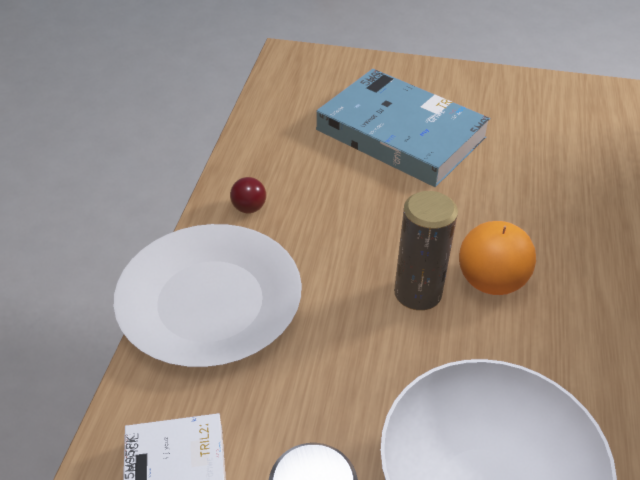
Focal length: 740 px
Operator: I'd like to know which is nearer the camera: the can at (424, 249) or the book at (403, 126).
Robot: The can
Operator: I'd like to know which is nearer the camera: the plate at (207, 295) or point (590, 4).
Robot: The plate at (207, 295)
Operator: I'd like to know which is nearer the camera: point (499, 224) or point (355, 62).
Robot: Point (499, 224)
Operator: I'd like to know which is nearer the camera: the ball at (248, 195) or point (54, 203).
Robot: The ball at (248, 195)
